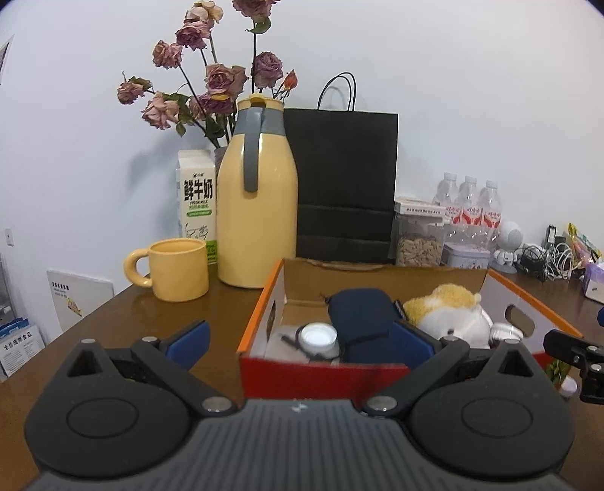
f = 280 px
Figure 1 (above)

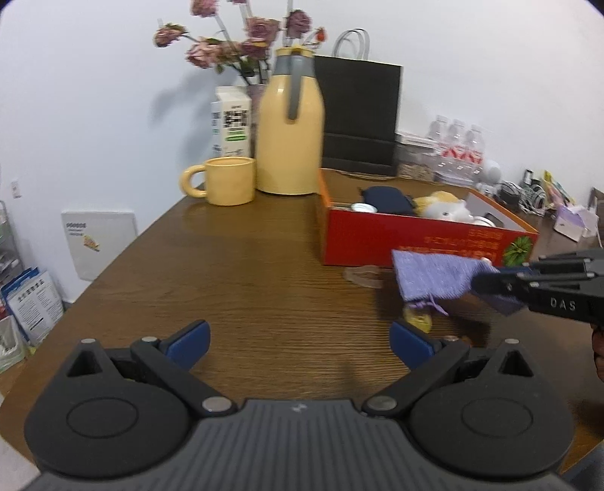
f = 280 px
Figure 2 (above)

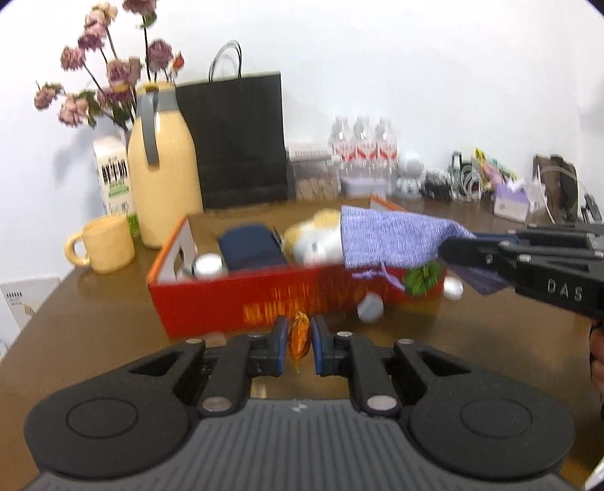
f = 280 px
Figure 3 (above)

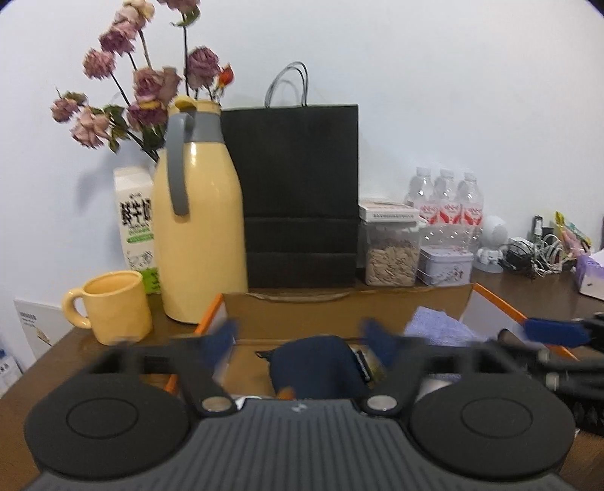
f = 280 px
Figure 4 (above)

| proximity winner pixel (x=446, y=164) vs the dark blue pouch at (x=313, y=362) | The dark blue pouch at (x=313, y=362) |
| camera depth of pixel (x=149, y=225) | 43.9 cm |
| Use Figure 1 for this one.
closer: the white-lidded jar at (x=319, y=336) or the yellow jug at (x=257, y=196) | The white-lidded jar |
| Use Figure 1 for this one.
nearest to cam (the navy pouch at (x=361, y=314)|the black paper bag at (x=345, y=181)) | The navy pouch |
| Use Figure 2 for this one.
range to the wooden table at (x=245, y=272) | 31.1 cm |
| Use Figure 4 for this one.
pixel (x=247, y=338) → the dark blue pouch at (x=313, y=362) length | 14.7 cm |
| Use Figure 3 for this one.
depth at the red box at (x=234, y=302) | 25.7 cm |
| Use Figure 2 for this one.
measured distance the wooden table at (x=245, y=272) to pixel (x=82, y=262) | 111.2 cm |
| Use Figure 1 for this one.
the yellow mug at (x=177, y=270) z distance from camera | 37.7 cm |
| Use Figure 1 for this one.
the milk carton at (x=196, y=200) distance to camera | 51.4 cm |
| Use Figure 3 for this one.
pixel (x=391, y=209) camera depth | 42.2 cm |
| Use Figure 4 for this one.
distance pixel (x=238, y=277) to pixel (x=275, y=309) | 10.6 cm |
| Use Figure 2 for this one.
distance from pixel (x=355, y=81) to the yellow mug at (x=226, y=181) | 40.4 cm |
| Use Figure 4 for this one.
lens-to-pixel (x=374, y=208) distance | 44.0 cm |
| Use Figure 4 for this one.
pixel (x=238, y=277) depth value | 40.0 cm |
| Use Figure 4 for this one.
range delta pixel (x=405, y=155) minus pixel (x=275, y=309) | 24.2 cm |
